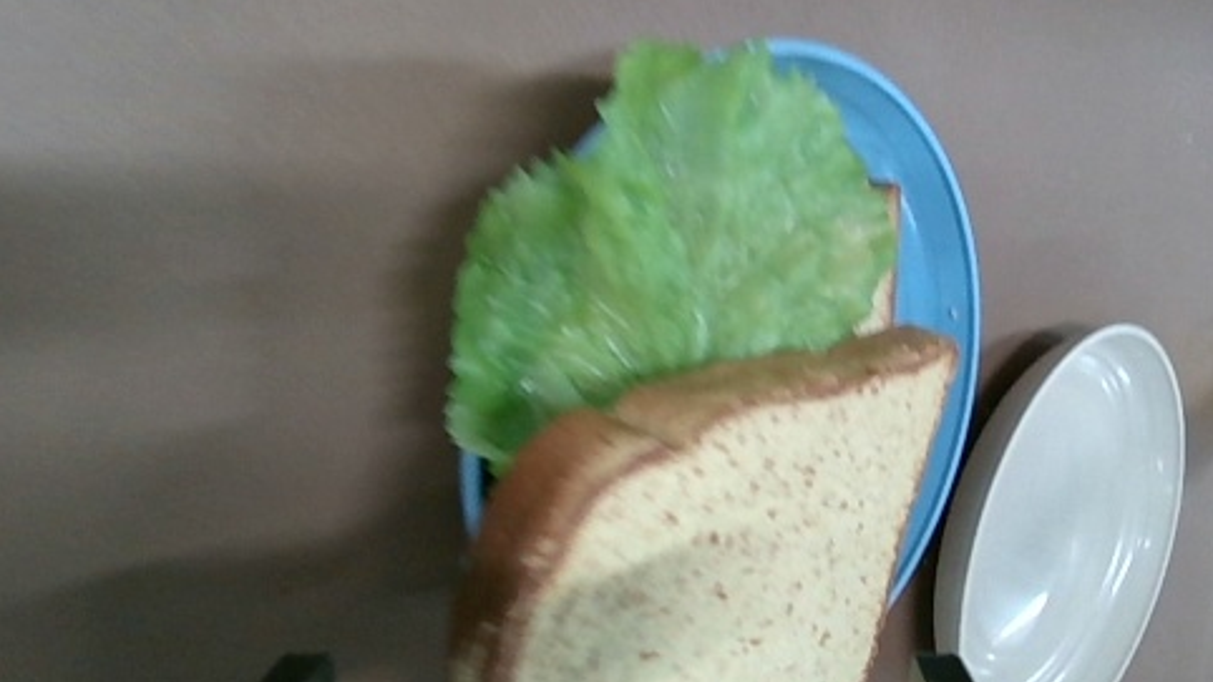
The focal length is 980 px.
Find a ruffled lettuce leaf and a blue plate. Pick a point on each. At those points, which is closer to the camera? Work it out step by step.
Ruffled lettuce leaf: at (721, 225), depth ≈ 22.1 cm
Blue plate: at (939, 288), depth ≈ 34.1 cm
Compare the depths: 22.1 < 34.1
Closer: ruffled lettuce leaf
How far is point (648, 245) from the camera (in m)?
0.21
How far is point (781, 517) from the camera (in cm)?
23.3
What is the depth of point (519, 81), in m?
0.24
